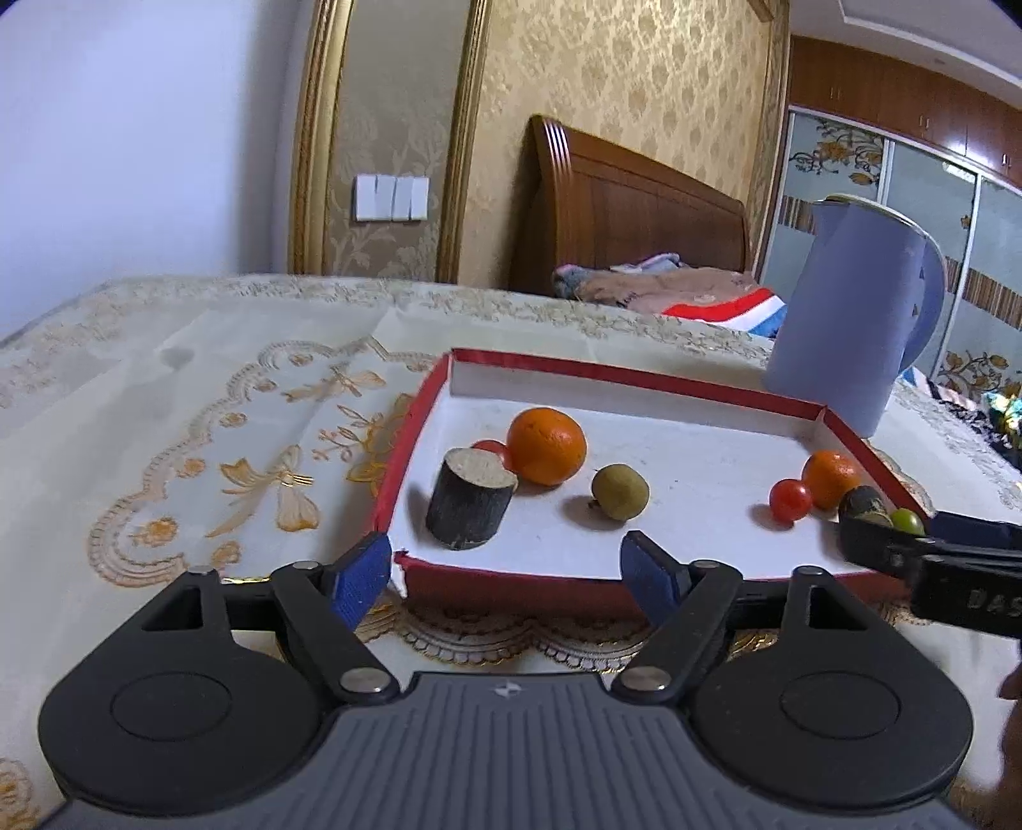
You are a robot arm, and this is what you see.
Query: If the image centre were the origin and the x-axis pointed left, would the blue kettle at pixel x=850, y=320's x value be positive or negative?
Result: Negative
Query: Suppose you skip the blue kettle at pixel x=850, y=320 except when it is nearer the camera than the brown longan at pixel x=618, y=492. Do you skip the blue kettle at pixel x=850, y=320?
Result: Yes
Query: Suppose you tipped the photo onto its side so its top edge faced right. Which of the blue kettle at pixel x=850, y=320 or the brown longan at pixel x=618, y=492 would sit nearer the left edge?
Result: The brown longan
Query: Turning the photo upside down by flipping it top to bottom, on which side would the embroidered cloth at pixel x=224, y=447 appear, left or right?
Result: Left
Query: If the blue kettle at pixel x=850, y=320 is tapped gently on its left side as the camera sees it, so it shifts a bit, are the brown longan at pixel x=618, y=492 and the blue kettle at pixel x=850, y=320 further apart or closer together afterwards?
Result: Further apart
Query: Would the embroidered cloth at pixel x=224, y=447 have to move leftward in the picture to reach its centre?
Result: No
